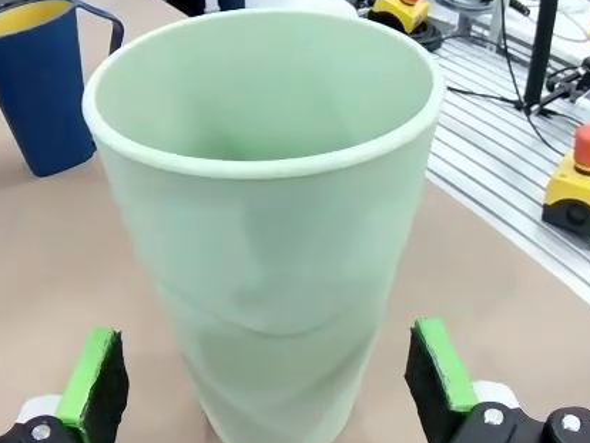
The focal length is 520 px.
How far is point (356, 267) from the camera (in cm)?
11.5
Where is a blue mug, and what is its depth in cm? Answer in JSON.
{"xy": [29, 43], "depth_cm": 29.5}
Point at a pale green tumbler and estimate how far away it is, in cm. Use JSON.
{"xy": [262, 136], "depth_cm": 17.8}
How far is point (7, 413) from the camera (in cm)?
21.4
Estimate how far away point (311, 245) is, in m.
0.10
